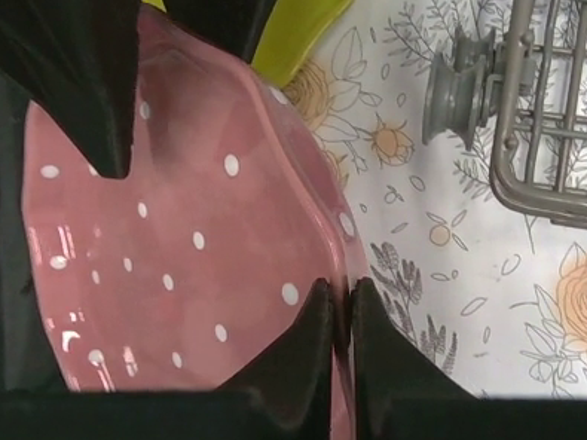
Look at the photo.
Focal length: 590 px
Prompt: How far from the camera would you say the point at (400, 106) is, in inches?
Response: 10.5 inches

Prompt: Is the point at (88, 283) more than 20 inches from where the picture was taken? Return a boolean.
Response: false

Prompt: how far away is the point at (458, 274) from the camera in this shot
(in inches)
Response: 10.1 inches

Prompt: the depth at the point at (342, 223), in inches?
Response: 5.7 inches

Prompt: How do the point at (210, 257) and the point at (537, 202) compare, which is closer to the camera?
Response: the point at (537, 202)

Prompt: Estimate the distance between the camera and the point at (354, 122). (in inches)
Response: 10.7 inches

Prompt: What's the spatial distance between the point at (537, 202) and the point at (210, 257), in inches?
Response: 3.9 inches

